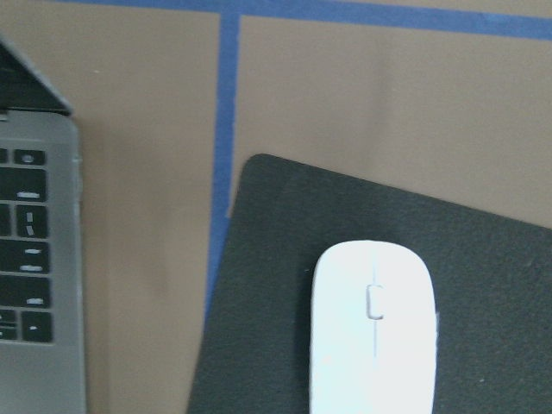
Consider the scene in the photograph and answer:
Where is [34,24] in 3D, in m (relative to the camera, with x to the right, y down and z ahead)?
(-0.122, -0.093, 0.201)

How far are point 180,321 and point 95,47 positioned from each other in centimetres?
14.8

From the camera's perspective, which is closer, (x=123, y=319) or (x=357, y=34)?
(x=357, y=34)

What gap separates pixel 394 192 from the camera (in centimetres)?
20.2

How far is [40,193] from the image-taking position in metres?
0.201

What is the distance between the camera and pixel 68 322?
8.23 inches

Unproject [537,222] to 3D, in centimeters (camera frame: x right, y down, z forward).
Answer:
(13.2, 0.7, 20.1)

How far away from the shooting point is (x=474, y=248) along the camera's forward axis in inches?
7.98

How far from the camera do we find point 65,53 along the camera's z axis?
202 millimetres

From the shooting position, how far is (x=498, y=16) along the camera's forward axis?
190 mm

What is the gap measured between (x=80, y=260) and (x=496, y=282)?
21.5 centimetres

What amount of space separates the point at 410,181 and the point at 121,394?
194 mm

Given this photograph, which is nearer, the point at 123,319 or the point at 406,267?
the point at 406,267

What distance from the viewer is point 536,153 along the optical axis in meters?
0.197

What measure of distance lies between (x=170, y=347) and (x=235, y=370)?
3.7 centimetres

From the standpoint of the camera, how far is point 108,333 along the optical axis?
0.715 ft

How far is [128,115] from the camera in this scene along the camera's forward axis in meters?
0.204

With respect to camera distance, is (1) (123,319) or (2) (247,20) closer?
(2) (247,20)

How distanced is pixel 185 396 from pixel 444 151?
189 mm

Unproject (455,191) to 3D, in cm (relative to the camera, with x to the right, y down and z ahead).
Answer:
(9.0, -0.8, 20.1)

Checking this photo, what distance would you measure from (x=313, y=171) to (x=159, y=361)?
13.3 cm
